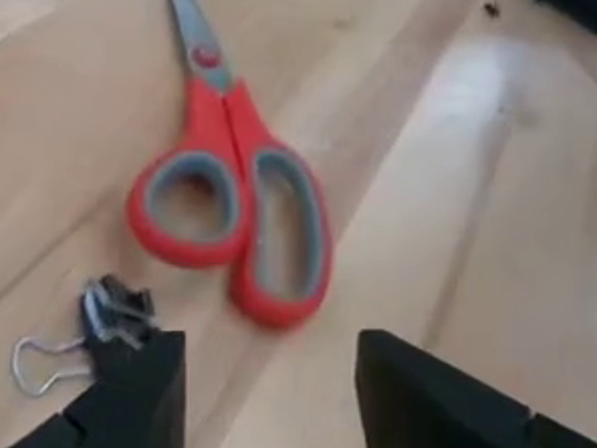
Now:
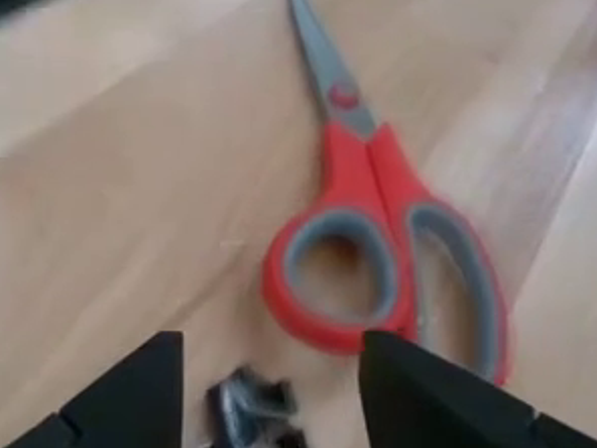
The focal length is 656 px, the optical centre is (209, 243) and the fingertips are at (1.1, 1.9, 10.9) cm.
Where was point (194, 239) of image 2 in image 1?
[71, 175]
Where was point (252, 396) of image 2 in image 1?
[113, 297]
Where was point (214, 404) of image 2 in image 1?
[82, 304]
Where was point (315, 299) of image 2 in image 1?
[175, 226]
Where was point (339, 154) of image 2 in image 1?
[199, 106]
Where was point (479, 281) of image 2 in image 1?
[312, 216]
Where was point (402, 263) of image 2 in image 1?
[246, 197]
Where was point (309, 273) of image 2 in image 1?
[170, 203]
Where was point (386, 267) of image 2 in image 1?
[232, 200]
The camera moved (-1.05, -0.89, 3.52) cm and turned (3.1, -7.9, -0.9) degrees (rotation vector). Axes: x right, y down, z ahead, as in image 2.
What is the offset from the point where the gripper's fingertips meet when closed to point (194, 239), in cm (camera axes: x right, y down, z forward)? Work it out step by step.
Match in image 1: (71, 175)
Lens distortion: small
Without the rotation = (71, 175) rotated by (-3.1, 7.9, 0.9) degrees = (165, 210)
Parallax in x = 165 − 194 = -29 px
Pixels from centre = 165 − 209 = -44 px
Depth = (focal length × move right − pixels from centre × move ahead) / parallax = (656 × (-1.05) − (-44) × 3.52) / (-29) = (-688.8 − (-154.88)) / (-29) = -533.92 / (-29) = 18.4 cm
Right of the camera = (x − centre x) × depth / focal length = (194 − 209) × 18.4 / 656 = -0.4 cm
Down from the camera = (y − centre y) × depth / focal length = (239 − 243) × 18.4 / 656 = -0.1 cm
Offset = (right, down, depth) − fingertips = (-0.4, -0.1, 18.4) − (1.1, 1.9, 10.9) = (-1.5, -2.0, 7.5) cm
Would closing now pinch that exact spot? no
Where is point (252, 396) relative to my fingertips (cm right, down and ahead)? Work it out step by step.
Match in image 1: (113, 297)
Lens distortion: small
Without the rotation = (113, 297) rotated by (-3.1, 7.9, 0.9) degrees = (203, 331)
Parallax in y = 331 − 396 = -65 px
Pixels from centre = 331 − 243 = 88 px
Depth = (focal length × move down − pixels from centre × move ahead) / parallax = (656 × (-0.89) − 88 × 3.52) / (-65) = (-583.84 − 309.76) / (-65) = -893.6 / (-65) = 13.7 cm
Right of the camera = (x − centre x) × depth / focal length = (252 − 209) × 13.7 / 656 = 0.9 cm
Down from the camera = (y − centre y) × depth / focal length = (396 − 243) × 13.7 / 656 = 3.2 cm
Offset = (right, down, depth) − fingertips = (0.9, 3.2, 13.7) − (1.1, 1.9, 10.9) = (-0.2, 1.3, 2.8) cm
Would closing now pinch that exact spot? no
